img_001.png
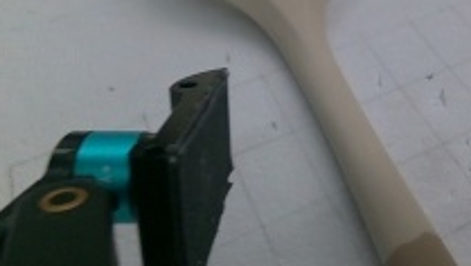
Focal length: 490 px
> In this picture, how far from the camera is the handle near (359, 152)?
0.140m, roughly.
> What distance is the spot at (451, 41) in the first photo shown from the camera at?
The spot at (451, 41) in the first photo shown sits about 0.163m away.
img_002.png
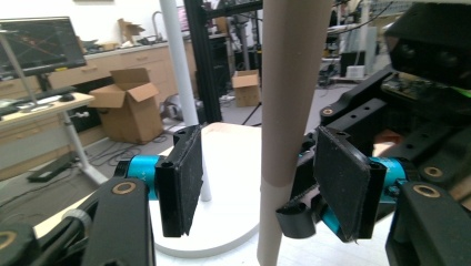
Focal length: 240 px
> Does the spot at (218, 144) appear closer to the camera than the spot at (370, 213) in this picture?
Nope
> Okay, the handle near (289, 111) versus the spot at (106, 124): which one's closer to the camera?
The nearer one is the handle near (289, 111).
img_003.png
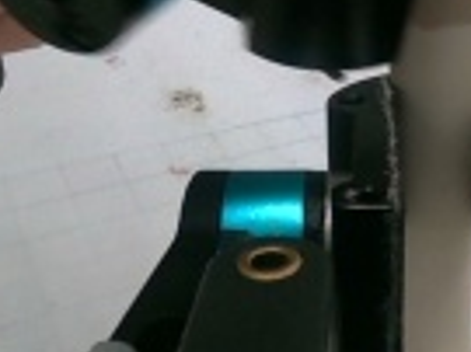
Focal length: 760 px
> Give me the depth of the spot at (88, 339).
I'd say 0.288m.
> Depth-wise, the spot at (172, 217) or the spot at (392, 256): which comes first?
The nearer one is the spot at (392, 256).
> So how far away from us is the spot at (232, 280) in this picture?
0.067m, roughly.
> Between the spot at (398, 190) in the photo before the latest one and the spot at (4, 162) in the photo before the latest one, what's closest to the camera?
Going with the spot at (398, 190) in the photo before the latest one.
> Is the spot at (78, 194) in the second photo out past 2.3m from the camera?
Nope
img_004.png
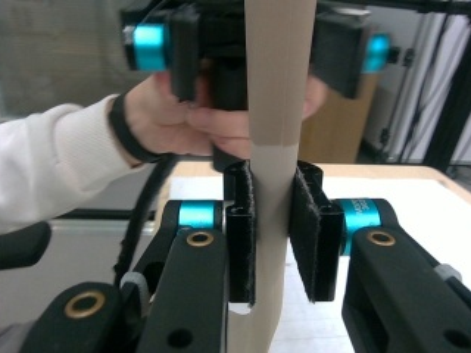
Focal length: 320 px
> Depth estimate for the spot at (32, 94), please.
It's roughly 2.575m from the lens.
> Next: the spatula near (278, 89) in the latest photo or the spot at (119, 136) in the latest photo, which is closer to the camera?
The spatula near (278, 89) in the latest photo, by the look of it.
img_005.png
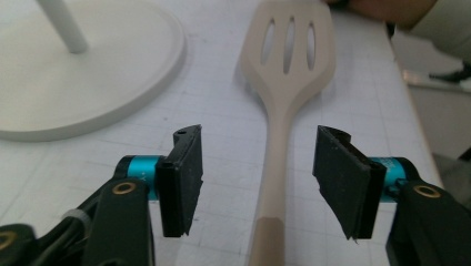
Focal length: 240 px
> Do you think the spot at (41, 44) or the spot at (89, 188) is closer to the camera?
The spot at (89, 188) is closer.
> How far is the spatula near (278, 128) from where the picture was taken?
0.182m or so.
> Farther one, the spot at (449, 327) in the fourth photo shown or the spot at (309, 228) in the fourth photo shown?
The more distant is the spot at (309, 228) in the fourth photo shown.
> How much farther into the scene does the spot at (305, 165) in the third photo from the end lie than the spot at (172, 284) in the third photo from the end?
About 0.288m further away.
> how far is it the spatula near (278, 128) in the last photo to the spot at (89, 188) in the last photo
It's about 0.139m.
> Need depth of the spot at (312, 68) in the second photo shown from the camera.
About 0.080m.
